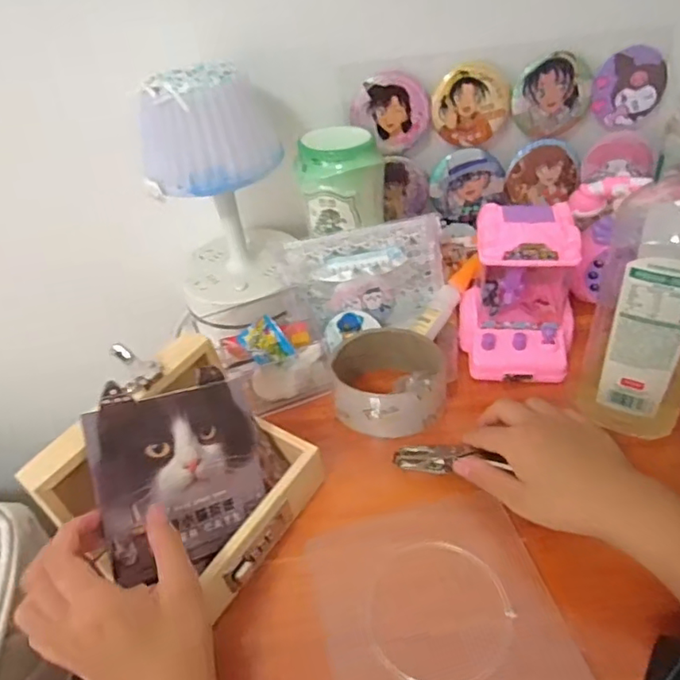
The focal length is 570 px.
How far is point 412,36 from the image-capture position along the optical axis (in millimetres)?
713

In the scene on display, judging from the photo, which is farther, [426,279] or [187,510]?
[426,279]

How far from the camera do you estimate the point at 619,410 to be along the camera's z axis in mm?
430

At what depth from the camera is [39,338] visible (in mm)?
840

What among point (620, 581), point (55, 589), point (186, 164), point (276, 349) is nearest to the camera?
point (55, 589)

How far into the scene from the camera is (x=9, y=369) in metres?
0.83

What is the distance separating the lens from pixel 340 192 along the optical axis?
0.48 metres

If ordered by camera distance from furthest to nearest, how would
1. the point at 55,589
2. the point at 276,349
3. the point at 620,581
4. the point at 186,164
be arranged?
the point at 276,349
the point at 186,164
the point at 620,581
the point at 55,589

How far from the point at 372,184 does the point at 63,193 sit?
1.731 ft

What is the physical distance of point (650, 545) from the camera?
1.052 ft

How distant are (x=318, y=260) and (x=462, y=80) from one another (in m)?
0.21

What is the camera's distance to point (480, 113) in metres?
0.53

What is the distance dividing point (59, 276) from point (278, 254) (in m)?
0.48

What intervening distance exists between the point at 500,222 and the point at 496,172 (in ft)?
0.41

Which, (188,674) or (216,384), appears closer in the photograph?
(188,674)

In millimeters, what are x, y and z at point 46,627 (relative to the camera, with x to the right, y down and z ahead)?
(-157, 154, 305)

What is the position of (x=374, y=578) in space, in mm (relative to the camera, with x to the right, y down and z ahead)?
(23, 157, 376)

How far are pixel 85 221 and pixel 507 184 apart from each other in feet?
1.97

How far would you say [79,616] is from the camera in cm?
29.5

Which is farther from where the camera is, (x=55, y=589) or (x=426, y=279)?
(x=426, y=279)

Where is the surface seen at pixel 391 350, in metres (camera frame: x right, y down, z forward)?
(0.044, 0.009, 0.494)

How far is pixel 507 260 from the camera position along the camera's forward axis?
45.3 cm

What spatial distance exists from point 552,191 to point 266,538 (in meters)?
0.42
